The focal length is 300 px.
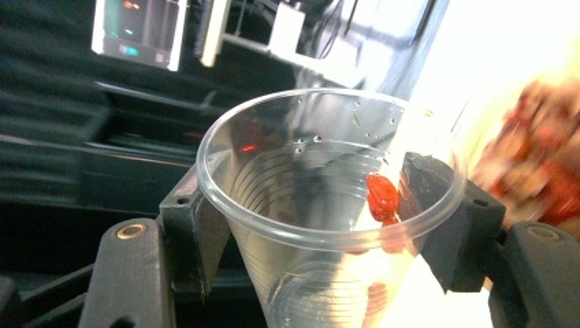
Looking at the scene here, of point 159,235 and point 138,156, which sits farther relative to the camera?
point 138,156

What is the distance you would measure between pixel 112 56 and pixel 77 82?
0.364 metres

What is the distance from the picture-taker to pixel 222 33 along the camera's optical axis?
4.169 feet

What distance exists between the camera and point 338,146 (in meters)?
0.134

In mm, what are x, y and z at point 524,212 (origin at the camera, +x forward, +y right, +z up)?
(133, 106, -22)

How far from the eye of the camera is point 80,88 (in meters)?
1.596

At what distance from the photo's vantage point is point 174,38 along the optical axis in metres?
1.424

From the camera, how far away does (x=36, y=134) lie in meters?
1.628

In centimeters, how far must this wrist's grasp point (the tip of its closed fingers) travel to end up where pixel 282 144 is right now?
2.8

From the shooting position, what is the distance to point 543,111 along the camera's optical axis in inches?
5.80

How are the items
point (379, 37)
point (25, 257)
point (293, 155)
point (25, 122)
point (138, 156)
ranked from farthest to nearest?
point (25, 122) → point (379, 37) → point (138, 156) → point (25, 257) → point (293, 155)

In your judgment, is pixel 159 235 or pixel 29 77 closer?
pixel 159 235

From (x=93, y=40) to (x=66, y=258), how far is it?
99.7cm

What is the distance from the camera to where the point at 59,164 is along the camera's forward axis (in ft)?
5.694

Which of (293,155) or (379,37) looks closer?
(293,155)

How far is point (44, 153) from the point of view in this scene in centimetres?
169.6

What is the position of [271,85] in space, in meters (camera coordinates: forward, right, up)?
(2.075, -0.131, 0.552)

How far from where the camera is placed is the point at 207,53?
4.183ft

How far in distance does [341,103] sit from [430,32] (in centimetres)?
124.4

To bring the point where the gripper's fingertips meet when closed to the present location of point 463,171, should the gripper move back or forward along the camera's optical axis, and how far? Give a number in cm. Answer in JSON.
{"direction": "back", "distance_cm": 3.9}

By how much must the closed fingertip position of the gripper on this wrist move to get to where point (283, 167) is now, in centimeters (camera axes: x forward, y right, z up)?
(2.3, -1.3, 0.6)

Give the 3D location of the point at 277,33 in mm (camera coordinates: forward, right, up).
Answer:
(1659, -74, 734)

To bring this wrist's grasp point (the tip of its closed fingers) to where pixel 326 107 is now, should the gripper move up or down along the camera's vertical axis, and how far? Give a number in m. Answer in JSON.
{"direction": "up", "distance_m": 0.031}

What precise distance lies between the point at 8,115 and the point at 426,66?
6.721 ft

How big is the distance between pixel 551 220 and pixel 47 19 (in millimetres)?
2006

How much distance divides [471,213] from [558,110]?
0.115m

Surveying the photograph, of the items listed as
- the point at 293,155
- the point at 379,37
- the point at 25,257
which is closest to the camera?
the point at 293,155
